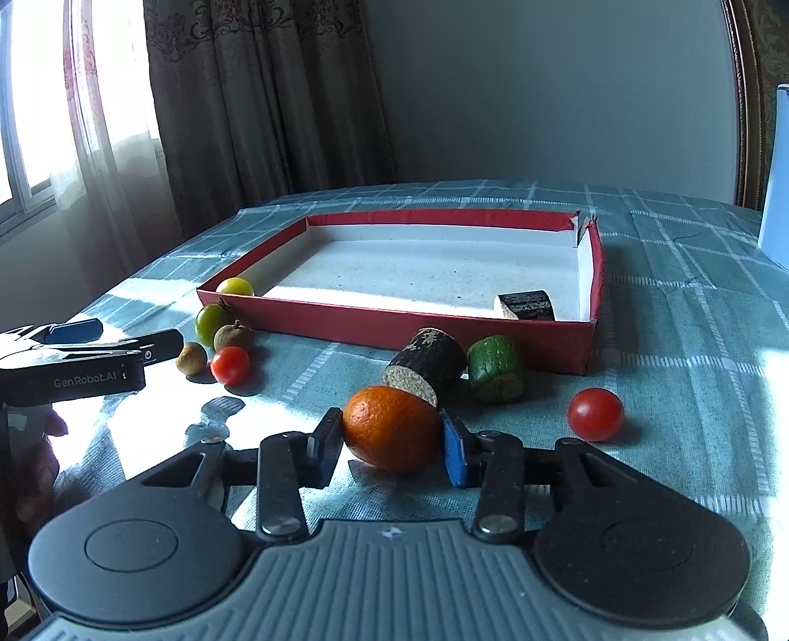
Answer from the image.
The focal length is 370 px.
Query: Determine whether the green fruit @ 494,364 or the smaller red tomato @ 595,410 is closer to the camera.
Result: Measured from the camera, the closer of the green fruit @ 494,364 and the smaller red tomato @ 595,410 is the smaller red tomato.
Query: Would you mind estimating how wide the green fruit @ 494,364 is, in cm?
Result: The estimated width of the green fruit @ 494,364 is 2.7 centimeters.
